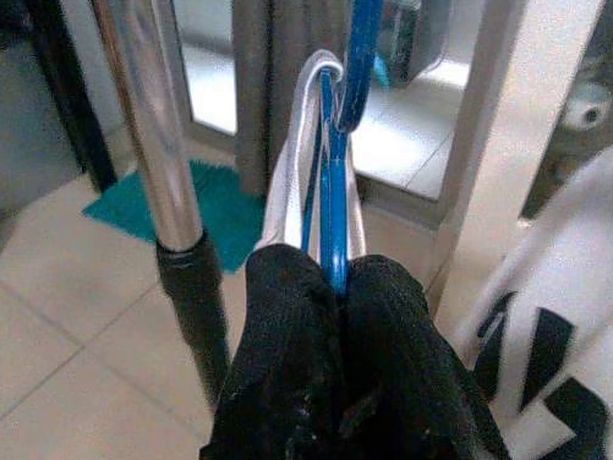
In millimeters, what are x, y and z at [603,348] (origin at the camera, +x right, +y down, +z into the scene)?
(125, 50, 208)

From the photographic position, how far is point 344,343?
0.07 metres

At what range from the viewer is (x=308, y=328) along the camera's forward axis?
0.07 m

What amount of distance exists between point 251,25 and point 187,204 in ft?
2.69

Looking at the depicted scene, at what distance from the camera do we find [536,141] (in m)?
0.51

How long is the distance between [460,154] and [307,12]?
42.5cm

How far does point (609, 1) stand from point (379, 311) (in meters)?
0.47

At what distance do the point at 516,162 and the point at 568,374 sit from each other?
1.137 ft

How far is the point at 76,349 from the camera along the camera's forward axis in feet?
3.45

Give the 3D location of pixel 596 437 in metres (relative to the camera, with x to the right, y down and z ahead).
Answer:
(0.127, 0.091, 0.218)

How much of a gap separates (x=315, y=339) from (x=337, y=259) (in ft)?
0.09

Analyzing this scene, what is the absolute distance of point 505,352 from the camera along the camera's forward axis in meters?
0.28

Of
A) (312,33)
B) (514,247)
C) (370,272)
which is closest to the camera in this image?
(370,272)

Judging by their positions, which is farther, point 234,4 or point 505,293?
point 234,4

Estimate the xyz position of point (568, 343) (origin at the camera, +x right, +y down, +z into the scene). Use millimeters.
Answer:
(125, 54, 236)

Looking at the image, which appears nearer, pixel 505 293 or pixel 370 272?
pixel 370 272

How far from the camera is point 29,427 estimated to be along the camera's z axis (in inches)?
36.22

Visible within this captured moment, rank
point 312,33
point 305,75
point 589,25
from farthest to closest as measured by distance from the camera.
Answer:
point 312,33
point 589,25
point 305,75

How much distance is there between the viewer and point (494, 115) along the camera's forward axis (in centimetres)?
51.5

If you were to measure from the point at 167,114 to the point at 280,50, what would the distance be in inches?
32.06

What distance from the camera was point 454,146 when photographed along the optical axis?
1.02m

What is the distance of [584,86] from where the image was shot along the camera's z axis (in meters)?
0.49
